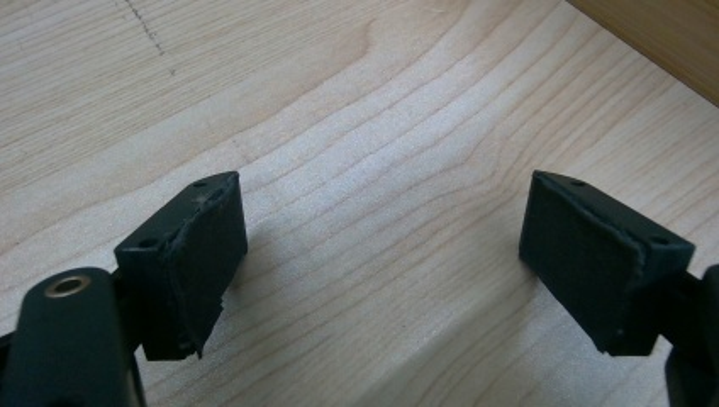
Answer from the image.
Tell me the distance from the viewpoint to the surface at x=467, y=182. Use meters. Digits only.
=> 0.111
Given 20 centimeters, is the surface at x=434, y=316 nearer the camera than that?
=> Yep.
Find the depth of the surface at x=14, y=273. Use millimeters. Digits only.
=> 97
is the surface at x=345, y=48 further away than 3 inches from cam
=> Yep.
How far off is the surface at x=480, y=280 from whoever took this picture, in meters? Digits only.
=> 0.099
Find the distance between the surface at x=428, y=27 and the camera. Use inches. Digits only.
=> 5.4
